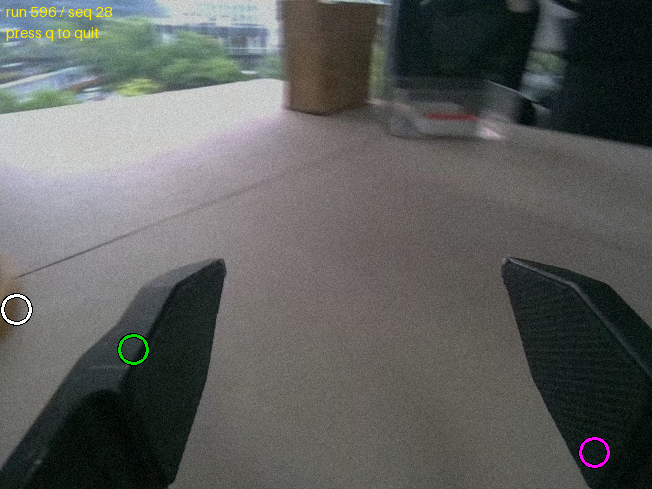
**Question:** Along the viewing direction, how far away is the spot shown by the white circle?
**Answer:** The spot shown by the white circle sits about 19.9 cm away.

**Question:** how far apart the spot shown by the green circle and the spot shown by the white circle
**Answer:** I'd say 18.7 cm.

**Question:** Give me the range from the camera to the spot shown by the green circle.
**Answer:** Roughly 6.1 cm.

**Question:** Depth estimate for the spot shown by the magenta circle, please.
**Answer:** It's roughly 6.6 cm from the lens.

